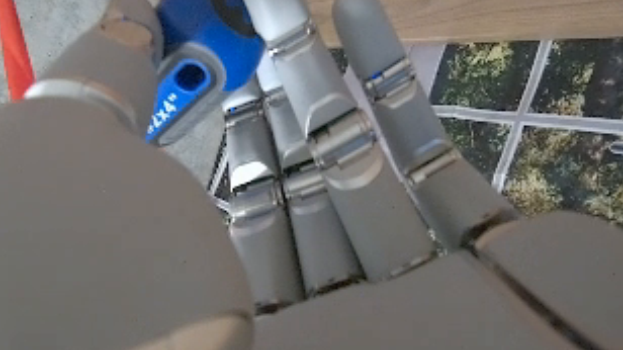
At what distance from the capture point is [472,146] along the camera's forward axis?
0.50 meters

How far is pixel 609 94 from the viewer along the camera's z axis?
16.78 inches

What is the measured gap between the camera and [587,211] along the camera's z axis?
0.40m

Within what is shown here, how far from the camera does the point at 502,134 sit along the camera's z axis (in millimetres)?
483

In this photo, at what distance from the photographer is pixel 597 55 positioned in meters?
0.44

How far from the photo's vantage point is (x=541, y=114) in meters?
0.46

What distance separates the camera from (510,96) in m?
0.49
